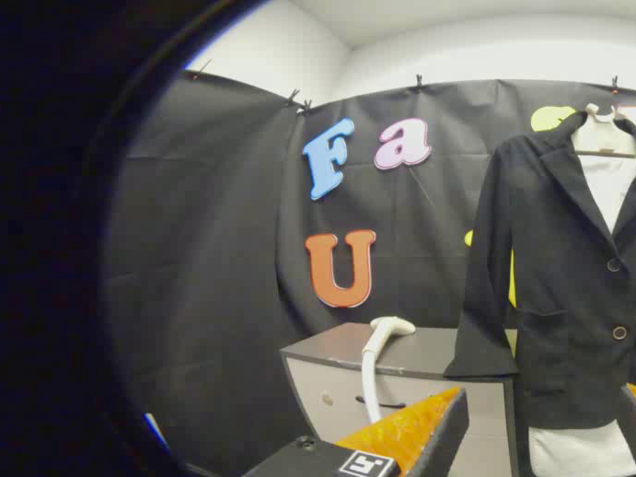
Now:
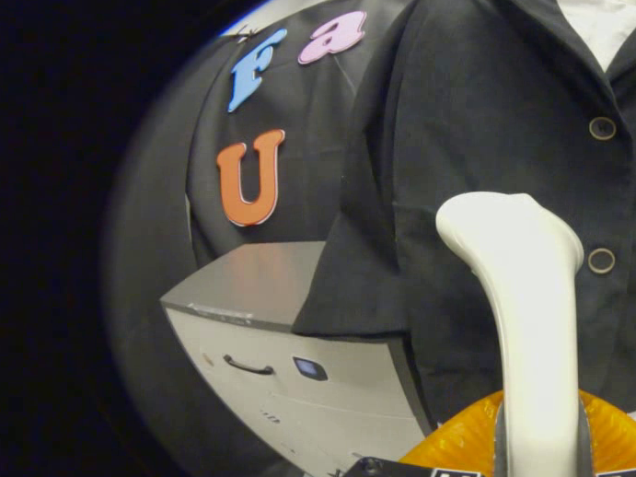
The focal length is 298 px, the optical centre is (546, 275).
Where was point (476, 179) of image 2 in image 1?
[556, 297]
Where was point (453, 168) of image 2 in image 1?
[545, 292]
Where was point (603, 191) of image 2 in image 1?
[617, 297]
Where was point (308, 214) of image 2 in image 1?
[398, 304]
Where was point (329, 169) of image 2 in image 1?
[417, 272]
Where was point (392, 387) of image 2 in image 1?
[499, 412]
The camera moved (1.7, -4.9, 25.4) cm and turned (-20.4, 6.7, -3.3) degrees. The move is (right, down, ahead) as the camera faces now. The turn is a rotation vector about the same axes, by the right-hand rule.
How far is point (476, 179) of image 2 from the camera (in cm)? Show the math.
Same point in image 1: (556, 297)
Lens distortion: too large to triangulate
Depth ~ 21.5 cm
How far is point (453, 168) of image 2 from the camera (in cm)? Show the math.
Same point in image 1: (545, 292)
Lens distortion: too large to triangulate
Depth ~ 21.2 cm
